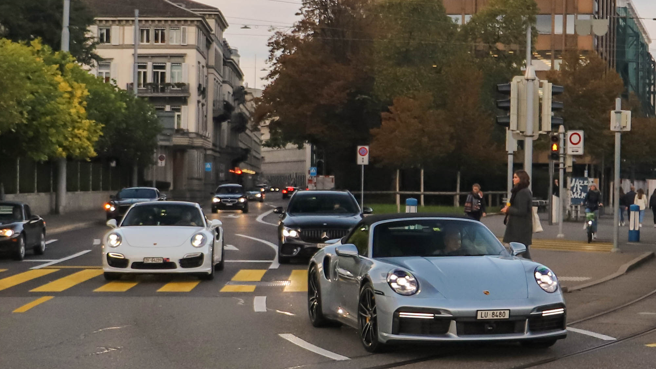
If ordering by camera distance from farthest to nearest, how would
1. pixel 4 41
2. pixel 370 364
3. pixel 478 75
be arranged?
pixel 478 75 → pixel 4 41 → pixel 370 364

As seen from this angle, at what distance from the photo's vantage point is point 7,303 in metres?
14.3

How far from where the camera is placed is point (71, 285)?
56.2 feet

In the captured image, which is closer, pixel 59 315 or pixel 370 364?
pixel 370 364

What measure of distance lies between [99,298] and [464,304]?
24.3 feet

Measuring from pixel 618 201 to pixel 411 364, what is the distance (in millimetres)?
16337

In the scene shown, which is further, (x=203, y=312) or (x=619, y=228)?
(x=619, y=228)

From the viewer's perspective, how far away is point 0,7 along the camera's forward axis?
55.6 meters

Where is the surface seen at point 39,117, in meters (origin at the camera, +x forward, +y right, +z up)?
(40.91, -11.06, 2.57)

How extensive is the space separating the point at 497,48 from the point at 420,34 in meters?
7.02

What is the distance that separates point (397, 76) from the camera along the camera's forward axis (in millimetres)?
60415

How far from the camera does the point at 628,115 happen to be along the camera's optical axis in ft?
78.1

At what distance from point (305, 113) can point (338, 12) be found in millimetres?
6370

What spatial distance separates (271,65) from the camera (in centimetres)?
6197

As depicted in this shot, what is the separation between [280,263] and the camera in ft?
71.9

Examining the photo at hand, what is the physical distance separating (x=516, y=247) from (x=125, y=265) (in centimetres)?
855

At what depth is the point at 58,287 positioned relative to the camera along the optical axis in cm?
1675

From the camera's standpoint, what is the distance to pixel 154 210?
19.0m

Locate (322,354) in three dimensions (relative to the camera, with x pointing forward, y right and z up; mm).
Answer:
(9746, -48, -1553)

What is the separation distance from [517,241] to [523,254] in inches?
89.3

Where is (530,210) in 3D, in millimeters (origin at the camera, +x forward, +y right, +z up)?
(15430, 2932, -376)

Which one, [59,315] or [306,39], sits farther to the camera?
[306,39]

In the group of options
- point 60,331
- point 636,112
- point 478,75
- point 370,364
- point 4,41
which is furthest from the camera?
point 636,112
